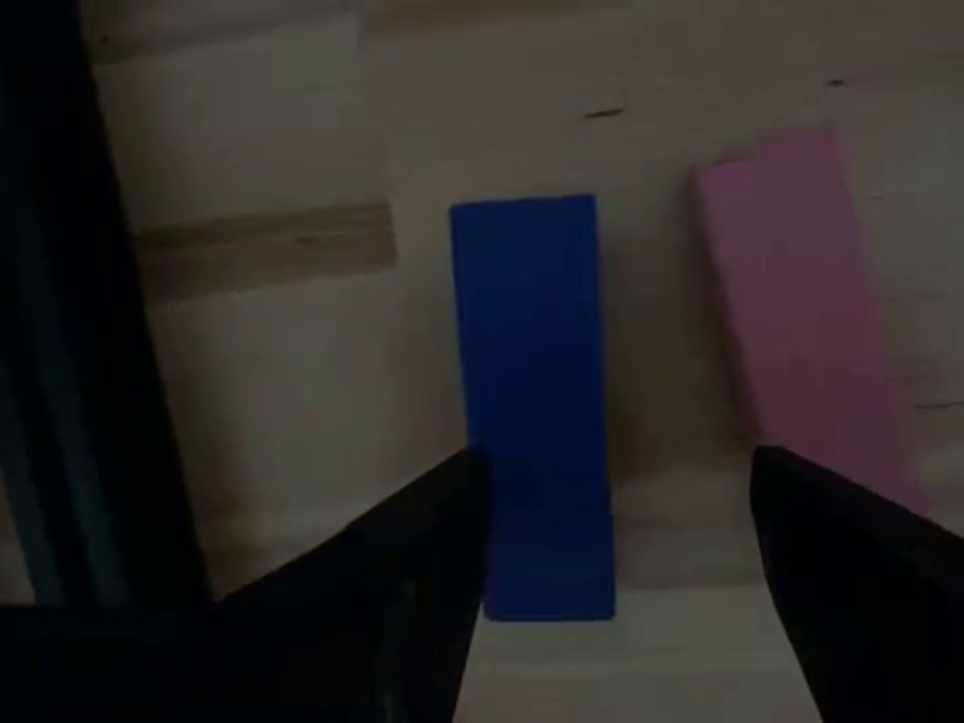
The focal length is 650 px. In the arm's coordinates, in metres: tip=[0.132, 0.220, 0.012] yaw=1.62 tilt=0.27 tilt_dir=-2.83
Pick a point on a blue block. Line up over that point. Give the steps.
Blue block: pixel (529, 452)
Spot straight below the gripper: (625, 452)
Offset right in the picture ≈ -0.017 m
Offset up in the picture ≈ 0.004 m
Picture right, in the arm's axes = (cos(yaw), sin(yaw)) = (cos(1.62), sin(1.62)) = (-0.049, 0.999)
Picture up, in the arm's axes = (-sin(yaw), cos(yaw)) = (-0.999, -0.049)
Move = offset right × picture right + offset up × picture up = -0.017 × (-0.049, 0.999) + 0.004 × (-0.999, -0.049) = (-0.003, -0.017) m
Goal = tip + move = (0.132, 0.220) + (-0.003, -0.017) = (0.129, 0.203) m
Length of the move = √((-0.003)² + (-0.017)²) = 0.017 m
Already lined up (within 0.02 m)? 0.017 < 0.02, so yes
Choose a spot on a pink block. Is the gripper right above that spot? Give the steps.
Pink block: pixel (802, 312)
Spot straight below the gripper: (625, 452)
Offset right in the picture ≈ 0.030 m
Offset up in the picture ≈ 0.029 m
Picture right, in the arm's axes = (cos(yaw), sin(yaw)) = (cos(1.62), sin(1.62)) = (-0.049, 0.999)
Picture up, in the arm's axes = (-sin(yaw), cos(yaw)) = (-0.999, -0.049)
Move = offset right × picture right + offset up × picture up = 0.030 × (-0.049, 0.999) + 0.029 × (-0.999, -0.049) = (-0.030, 0.029) m
Goal = tip + move = (0.132, 0.220) + (-0.030, 0.029) = (0.102, 0.249) m
Length of the move = √((-0.030)² + 0.029²) = 0.042 m
Lined up (within 0.02 m)? 0.042 ≥ 0.02, so no
